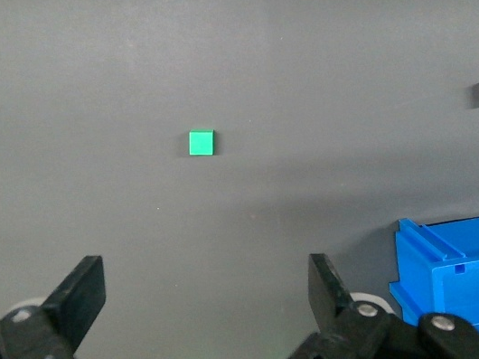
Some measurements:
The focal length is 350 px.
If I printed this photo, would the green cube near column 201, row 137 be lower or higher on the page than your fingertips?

Higher.

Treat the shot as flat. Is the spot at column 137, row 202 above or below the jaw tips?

Above.

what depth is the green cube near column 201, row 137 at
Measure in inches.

Approx. 21.0 in.

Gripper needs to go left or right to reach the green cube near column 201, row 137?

Left.

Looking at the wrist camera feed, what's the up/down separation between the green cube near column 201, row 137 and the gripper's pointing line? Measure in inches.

Up 1.6 in.

